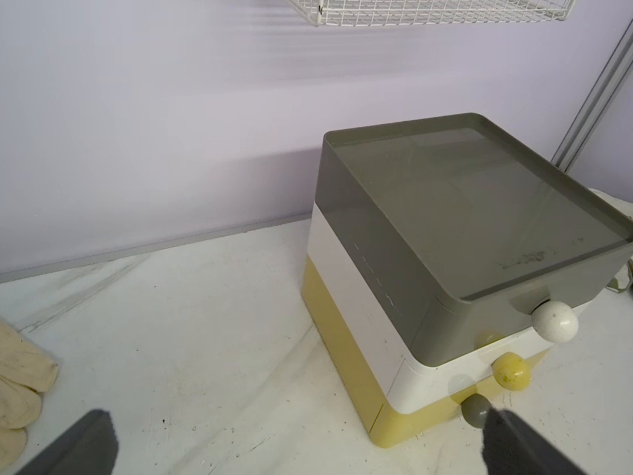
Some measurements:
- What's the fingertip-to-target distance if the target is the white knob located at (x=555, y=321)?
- 25.2 cm
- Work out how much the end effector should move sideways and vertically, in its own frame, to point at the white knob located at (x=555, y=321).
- 18.0 cm to the right, then 9.7 cm down
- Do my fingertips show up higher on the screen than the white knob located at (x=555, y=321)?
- no
